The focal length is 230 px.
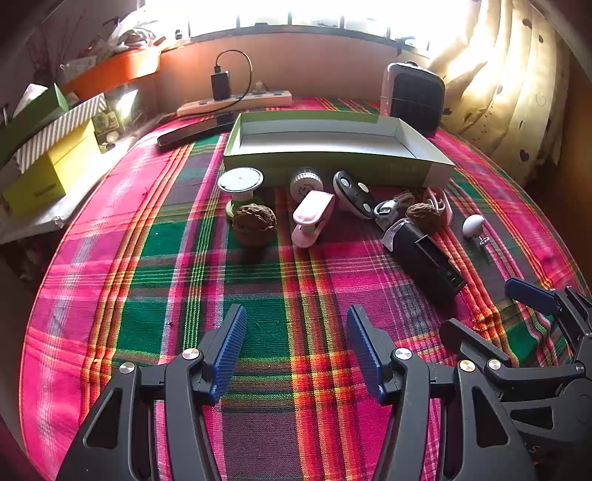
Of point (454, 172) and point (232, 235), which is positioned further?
point (454, 172)

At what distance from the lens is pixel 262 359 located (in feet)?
0.36

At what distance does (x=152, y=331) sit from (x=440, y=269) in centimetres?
18.2

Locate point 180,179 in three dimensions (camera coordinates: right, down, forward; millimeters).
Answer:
(-128, -80, 221)

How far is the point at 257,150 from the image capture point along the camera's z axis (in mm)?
254

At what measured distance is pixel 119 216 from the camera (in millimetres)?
183

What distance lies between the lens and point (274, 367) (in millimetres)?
106

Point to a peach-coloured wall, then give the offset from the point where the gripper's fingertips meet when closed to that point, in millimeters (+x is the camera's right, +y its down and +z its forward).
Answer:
(315, 62), offset (51, -540, 323)

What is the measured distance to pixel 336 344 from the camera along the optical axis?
11.5 cm

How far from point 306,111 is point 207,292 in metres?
0.27

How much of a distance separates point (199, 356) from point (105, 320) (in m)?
0.11

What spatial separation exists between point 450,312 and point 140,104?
0.70 meters

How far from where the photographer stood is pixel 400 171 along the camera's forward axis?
19.8cm

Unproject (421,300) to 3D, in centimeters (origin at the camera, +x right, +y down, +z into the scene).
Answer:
(8.2, 3.2, 13.1)

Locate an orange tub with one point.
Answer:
(110,72)

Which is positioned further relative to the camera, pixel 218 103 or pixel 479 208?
pixel 218 103

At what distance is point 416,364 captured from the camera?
6.6 cm

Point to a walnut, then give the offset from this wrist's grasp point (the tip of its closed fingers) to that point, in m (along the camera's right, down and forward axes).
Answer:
(255,224), offset (-0.026, -0.052, 0.013)

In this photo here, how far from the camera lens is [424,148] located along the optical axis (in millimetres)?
240

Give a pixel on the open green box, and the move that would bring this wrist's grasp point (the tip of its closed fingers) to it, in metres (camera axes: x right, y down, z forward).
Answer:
[333, 162], offset (0.033, -0.112, 0.057)

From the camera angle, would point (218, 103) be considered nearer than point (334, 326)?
No
